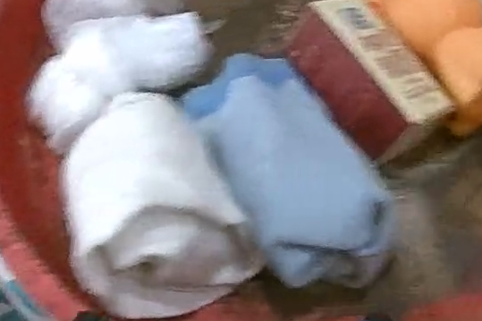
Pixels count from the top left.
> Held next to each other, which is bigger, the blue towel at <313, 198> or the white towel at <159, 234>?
blue towel
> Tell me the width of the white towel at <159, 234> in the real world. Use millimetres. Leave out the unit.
49
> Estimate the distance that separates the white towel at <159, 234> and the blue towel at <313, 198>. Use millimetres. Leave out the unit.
45
